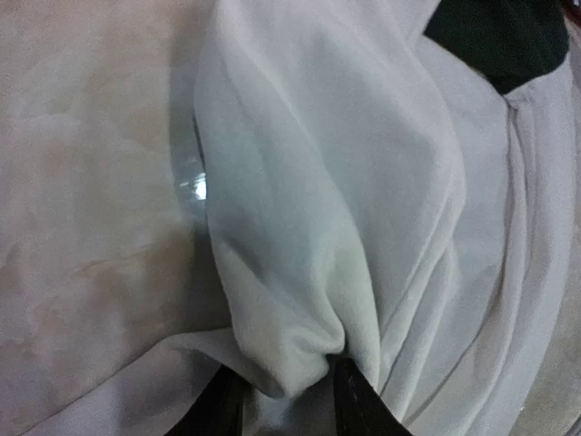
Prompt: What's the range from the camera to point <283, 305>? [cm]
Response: Point <283, 305> lies at roughly 8.9 centimeters from the camera.

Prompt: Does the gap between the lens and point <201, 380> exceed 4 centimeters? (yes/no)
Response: yes

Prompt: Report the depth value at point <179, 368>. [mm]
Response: From the viewpoint of this photo, point <179, 368> is 89 millimeters away.

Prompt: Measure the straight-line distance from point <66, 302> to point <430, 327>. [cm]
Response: Going straight from point <66, 302> to point <430, 327> covers 13.2 centimeters.

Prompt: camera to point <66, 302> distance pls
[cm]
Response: Point <66, 302> sits 8.2 centimeters from the camera.

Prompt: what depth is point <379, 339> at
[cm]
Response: The camera sees point <379, 339> at a depth of 9.7 centimeters.

